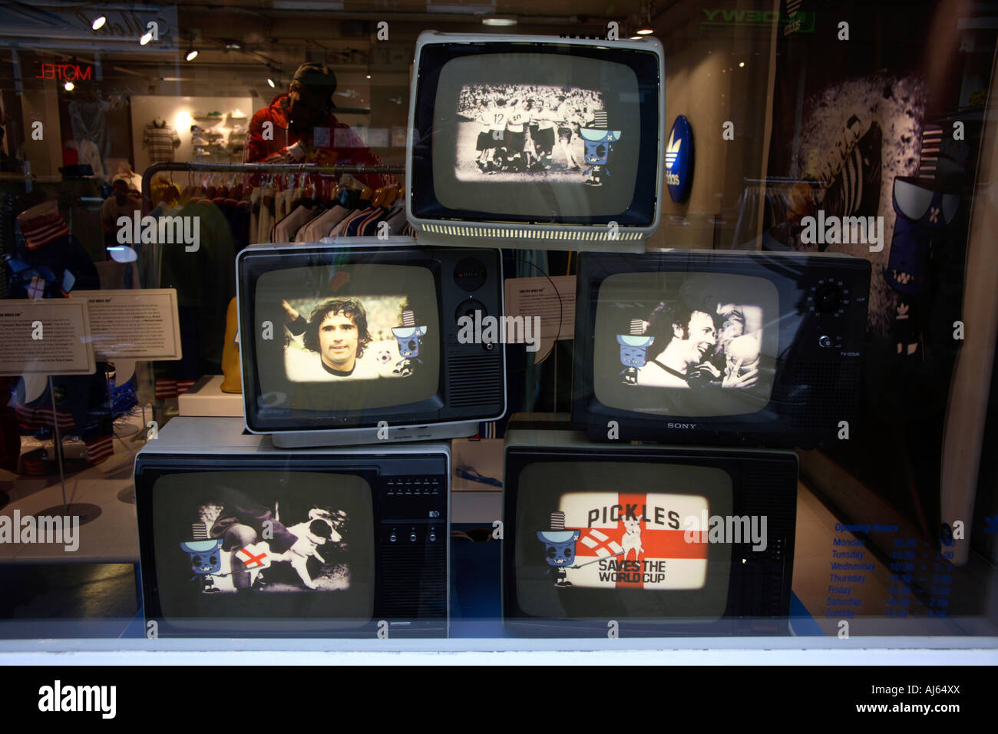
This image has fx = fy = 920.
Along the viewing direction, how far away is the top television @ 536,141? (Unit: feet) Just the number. 4.3
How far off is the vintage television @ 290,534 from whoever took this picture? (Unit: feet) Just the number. 4.4
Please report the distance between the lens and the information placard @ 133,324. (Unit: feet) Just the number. 5.4
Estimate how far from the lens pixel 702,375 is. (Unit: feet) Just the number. 4.5
